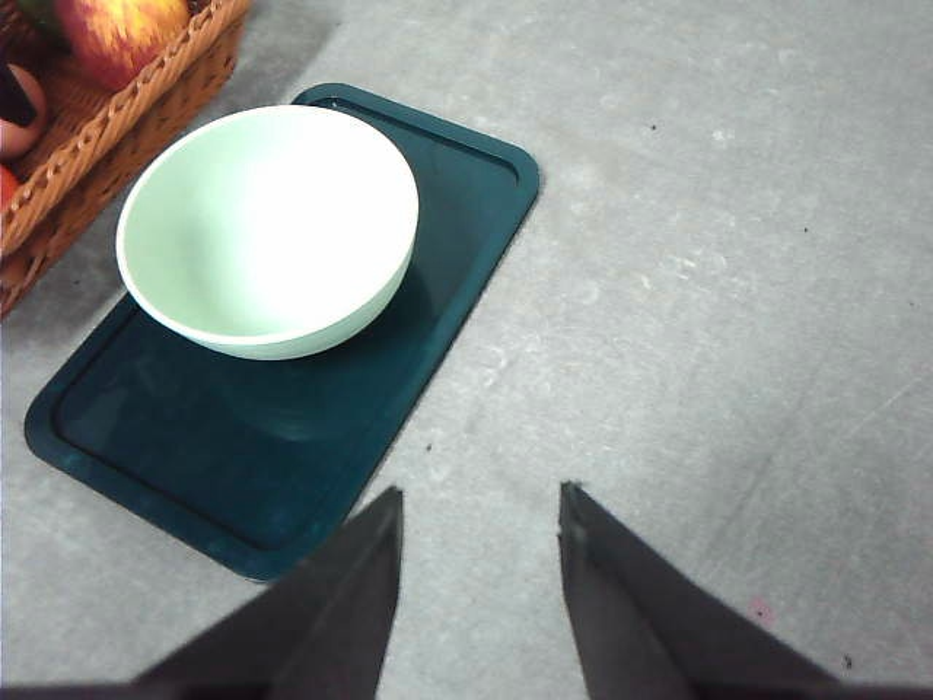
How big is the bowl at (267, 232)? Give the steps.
True size ≈ 13.6 cm
Opposite edges: (130, 194), (407, 263)
Size in the image = √((407 − 130)² + (263 − 194)²) = 285 px
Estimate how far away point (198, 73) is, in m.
0.384
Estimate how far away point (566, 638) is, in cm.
27.4
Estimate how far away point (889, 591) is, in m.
0.280
